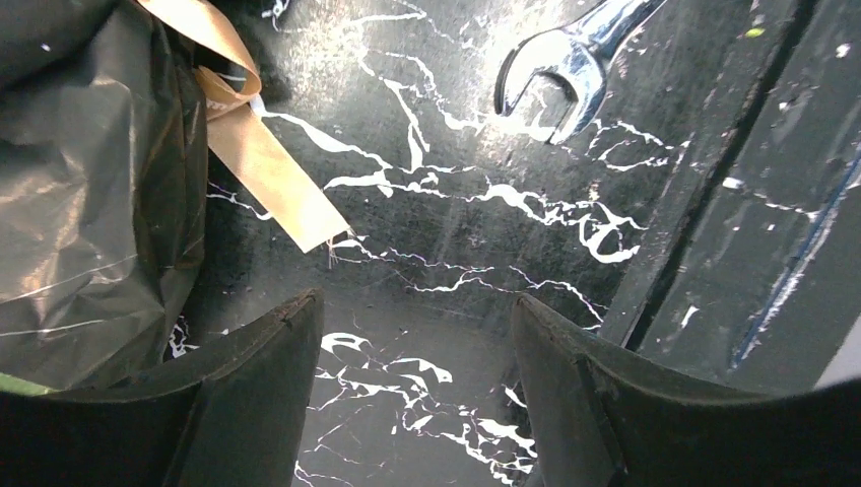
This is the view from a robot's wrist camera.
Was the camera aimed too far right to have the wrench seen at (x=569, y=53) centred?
no
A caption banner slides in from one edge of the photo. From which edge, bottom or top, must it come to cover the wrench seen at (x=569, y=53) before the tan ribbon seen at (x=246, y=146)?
top
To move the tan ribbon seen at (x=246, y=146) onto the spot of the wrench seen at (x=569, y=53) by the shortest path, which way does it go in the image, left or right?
right
